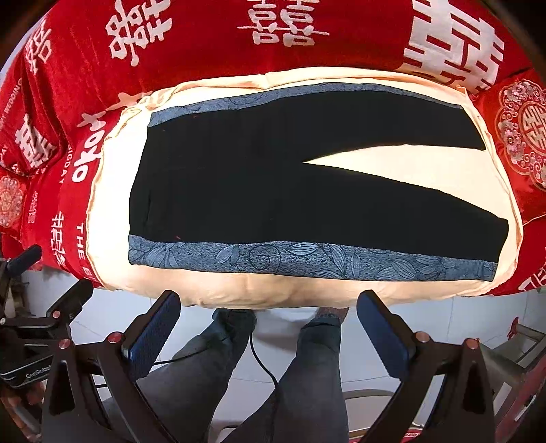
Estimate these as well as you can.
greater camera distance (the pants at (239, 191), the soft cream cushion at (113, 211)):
the soft cream cushion
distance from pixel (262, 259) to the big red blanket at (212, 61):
449mm
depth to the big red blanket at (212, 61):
358mm
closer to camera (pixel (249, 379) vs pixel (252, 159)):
pixel (252, 159)
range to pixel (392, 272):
260mm
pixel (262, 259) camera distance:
293mm
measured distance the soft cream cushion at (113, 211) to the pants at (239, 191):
295mm
